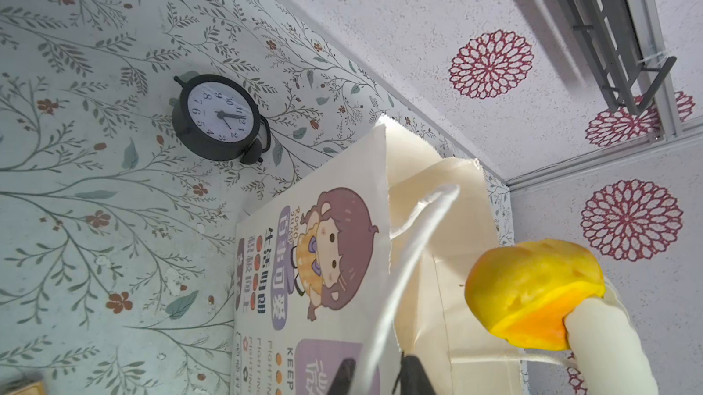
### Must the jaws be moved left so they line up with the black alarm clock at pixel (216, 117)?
yes

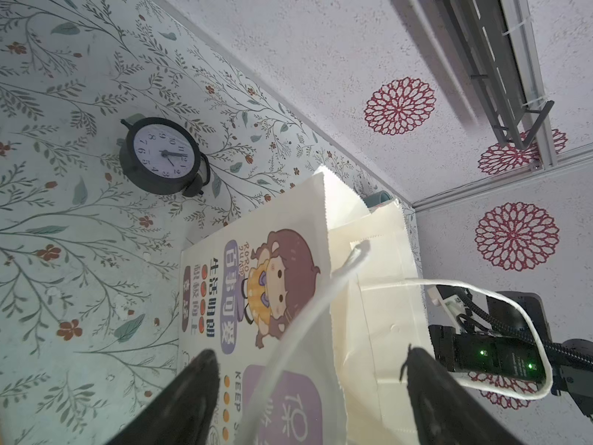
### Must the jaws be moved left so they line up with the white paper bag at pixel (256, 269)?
yes

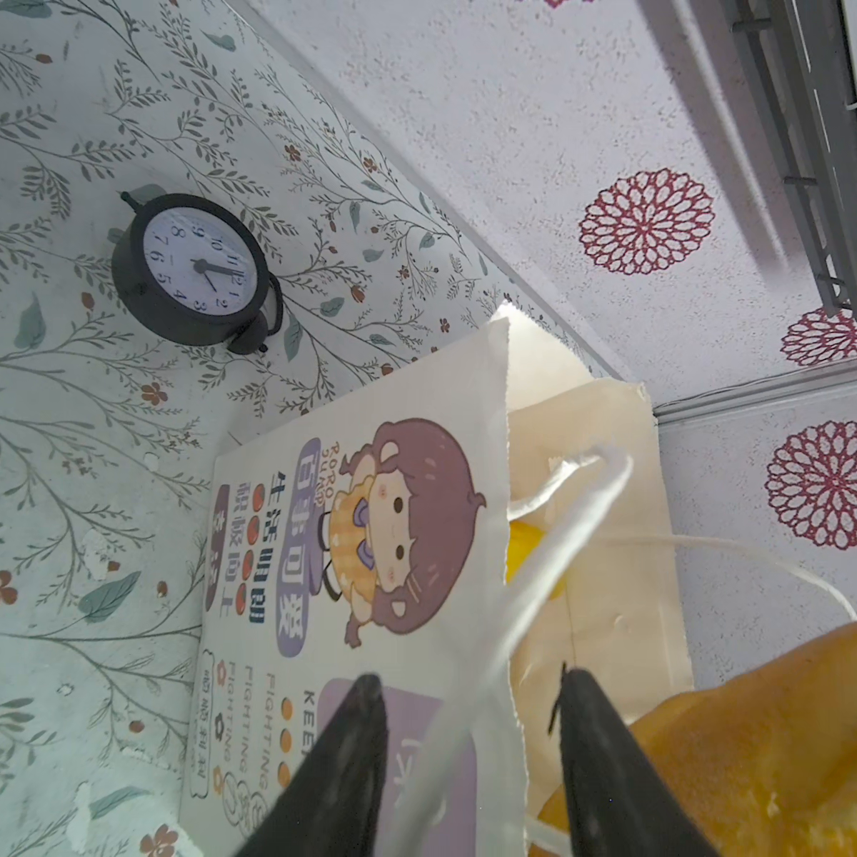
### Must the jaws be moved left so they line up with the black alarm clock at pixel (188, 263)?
yes

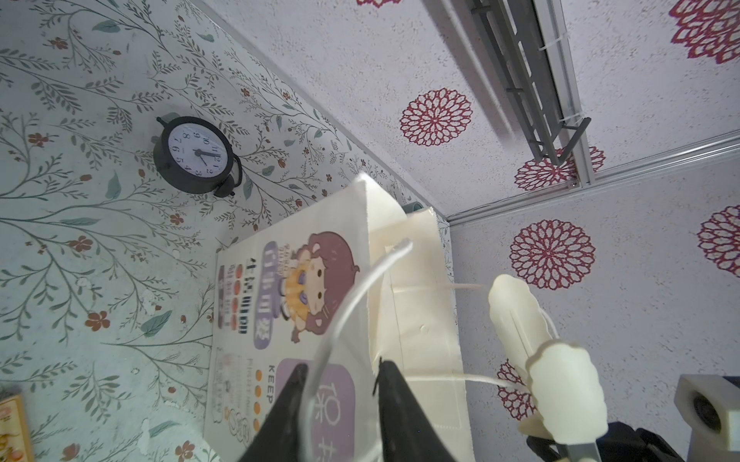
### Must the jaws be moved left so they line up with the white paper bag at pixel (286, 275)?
yes

